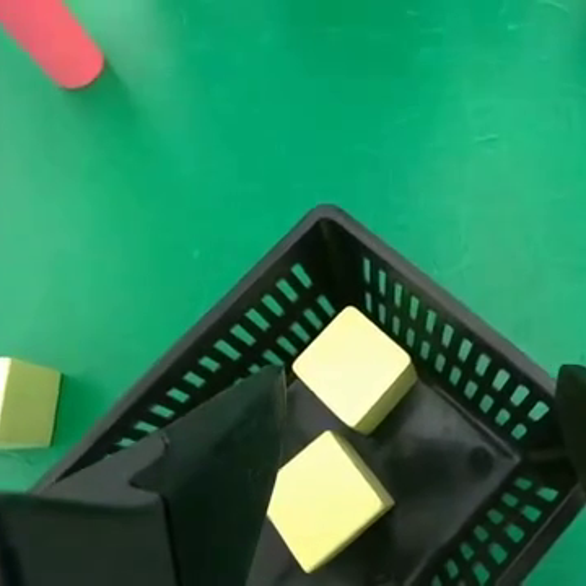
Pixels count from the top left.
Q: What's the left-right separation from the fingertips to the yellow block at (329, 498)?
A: 2.3cm to the left
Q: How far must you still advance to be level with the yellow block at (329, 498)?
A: 2.9cm
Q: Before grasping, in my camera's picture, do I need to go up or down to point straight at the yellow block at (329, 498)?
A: Down
